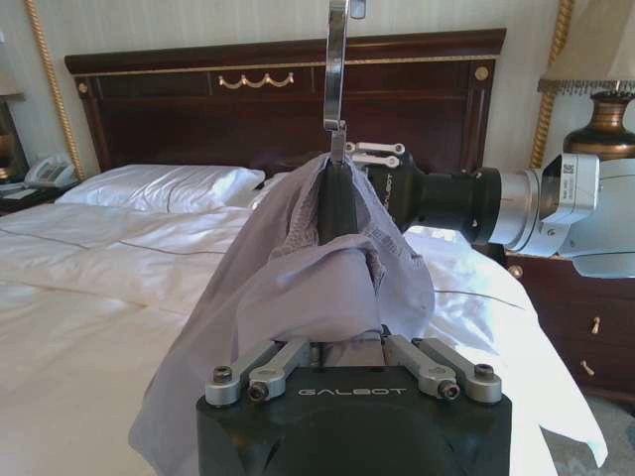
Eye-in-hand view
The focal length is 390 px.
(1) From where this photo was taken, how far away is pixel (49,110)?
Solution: Approximately 6.9 ft
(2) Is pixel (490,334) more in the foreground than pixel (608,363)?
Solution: Yep
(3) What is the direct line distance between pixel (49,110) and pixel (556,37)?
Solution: Approximately 8.0 ft
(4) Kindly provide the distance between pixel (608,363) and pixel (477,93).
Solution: Approximately 3.4 ft
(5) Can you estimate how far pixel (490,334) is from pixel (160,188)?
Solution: Approximately 4.6 ft
